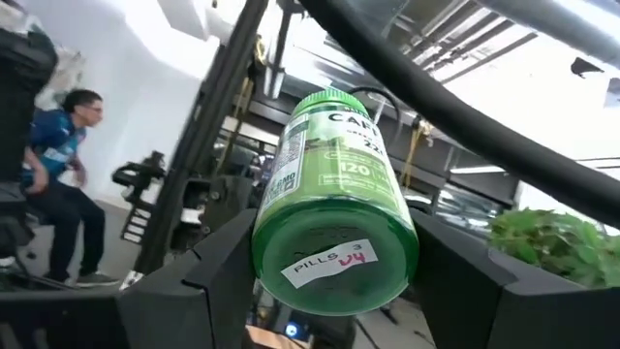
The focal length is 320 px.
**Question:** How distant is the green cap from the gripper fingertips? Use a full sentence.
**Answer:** Distance from the claw tips to the green cap is estimated at 6.2 cm.

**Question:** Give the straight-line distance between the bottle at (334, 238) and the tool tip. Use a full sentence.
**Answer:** The distance separating the bottle from the fingertips is 2.3 cm.

